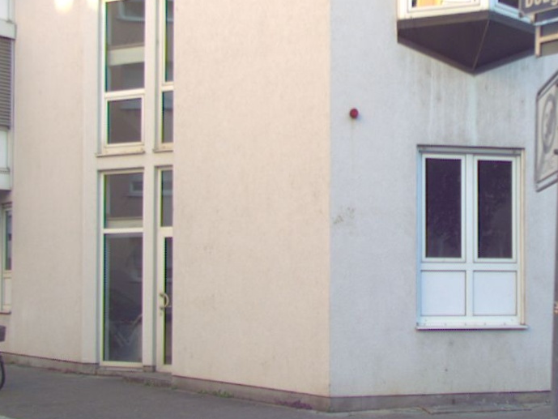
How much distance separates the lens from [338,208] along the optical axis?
9225mm

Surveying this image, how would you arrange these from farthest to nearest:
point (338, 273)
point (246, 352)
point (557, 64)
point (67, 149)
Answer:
point (67, 149) > point (246, 352) > point (338, 273) > point (557, 64)

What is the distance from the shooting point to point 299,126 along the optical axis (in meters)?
9.74

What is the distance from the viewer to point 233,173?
1072cm

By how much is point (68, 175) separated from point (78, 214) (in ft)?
2.49

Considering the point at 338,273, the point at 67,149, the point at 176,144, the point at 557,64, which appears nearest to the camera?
the point at 557,64

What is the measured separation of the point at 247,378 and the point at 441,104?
4.10 meters

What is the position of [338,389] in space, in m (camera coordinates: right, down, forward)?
(0.68, 1.98, 9.04)

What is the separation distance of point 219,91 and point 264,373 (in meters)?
3.73

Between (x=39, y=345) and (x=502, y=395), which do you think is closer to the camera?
(x=502, y=395)

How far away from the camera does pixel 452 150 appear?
374 inches

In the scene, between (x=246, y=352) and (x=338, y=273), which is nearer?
(x=338, y=273)

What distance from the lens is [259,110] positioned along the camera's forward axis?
10.4m

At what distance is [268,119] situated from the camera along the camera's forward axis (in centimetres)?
1024

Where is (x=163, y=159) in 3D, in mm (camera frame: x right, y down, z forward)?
(-1822, -772, 13378)

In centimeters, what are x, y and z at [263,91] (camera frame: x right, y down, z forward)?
(-17, -143, 1032)

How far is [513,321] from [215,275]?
13.1 ft

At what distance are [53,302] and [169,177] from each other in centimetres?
317

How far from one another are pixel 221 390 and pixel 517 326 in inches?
156

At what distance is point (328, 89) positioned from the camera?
9.40m

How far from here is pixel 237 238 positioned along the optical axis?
34.7 feet

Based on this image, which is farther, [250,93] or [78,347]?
[78,347]

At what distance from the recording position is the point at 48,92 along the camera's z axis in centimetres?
1539
